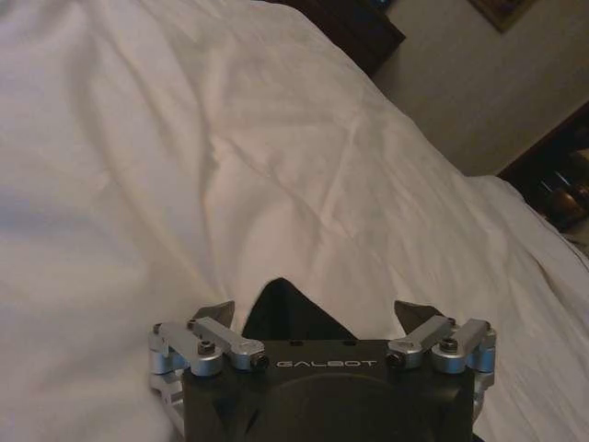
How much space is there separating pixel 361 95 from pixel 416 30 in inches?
101.20

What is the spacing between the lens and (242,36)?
0.575 meters

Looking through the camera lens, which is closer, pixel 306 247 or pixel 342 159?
pixel 306 247

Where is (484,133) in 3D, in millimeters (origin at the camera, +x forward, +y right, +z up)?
(3265, 1704, 840)

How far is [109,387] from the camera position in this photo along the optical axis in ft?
0.428

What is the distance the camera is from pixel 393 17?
2945 mm

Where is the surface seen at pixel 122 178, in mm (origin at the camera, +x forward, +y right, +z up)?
(192, -92, 25)

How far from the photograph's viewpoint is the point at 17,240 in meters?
0.140

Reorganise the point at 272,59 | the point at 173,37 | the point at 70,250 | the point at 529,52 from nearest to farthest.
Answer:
the point at 70,250
the point at 173,37
the point at 272,59
the point at 529,52

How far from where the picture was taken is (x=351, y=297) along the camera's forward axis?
272mm

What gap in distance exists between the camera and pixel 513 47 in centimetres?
292.1

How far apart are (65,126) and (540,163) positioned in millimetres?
3796

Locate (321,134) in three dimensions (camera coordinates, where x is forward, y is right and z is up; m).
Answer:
(0.476, 0.033, 0.119)

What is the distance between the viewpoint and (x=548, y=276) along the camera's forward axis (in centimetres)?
95.0

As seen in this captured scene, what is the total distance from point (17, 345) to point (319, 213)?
24.6 centimetres

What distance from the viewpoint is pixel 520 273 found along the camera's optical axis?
0.671 metres

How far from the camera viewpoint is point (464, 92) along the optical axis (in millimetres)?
3135

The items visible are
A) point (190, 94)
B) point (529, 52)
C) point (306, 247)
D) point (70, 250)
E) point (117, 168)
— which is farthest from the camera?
point (529, 52)

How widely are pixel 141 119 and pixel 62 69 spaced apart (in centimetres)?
5.7

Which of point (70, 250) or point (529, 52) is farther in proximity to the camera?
point (529, 52)

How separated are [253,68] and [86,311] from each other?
42.8 centimetres

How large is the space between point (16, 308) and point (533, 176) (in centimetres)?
385.7
